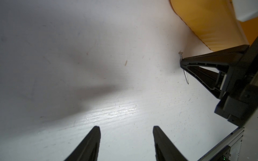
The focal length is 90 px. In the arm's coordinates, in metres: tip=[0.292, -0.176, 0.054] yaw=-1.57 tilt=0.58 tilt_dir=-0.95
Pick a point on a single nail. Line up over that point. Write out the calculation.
Single nail: pixel (186, 77)
Spot straight below the gripper: (114, 111)
Gap right in the image: about 0.160 m
Gap up in the image: about 0.039 m
Image right, in the arm's axes = (cos(yaw), sin(yaw)) = (cos(-1.57), sin(-1.57)) = (0.001, -1.000)
Image up, in the arm's axes = (-sin(yaw), cos(yaw)) = (1.000, 0.001)
Move = gap right * image right + gap up * image up = 0.160 * (0.001, -1.000) + 0.039 * (1.000, 0.001) = (0.039, -0.160) m
New position = tip + move = (0.292, -0.176) + (0.039, -0.160) = (0.331, -0.336) m
Length of the move = sqrt(0.039^2 + (-0.160)^2) = 0.165 m
Lined up before the move (within 0.02 m)? 0.165 >= 0.02, so no
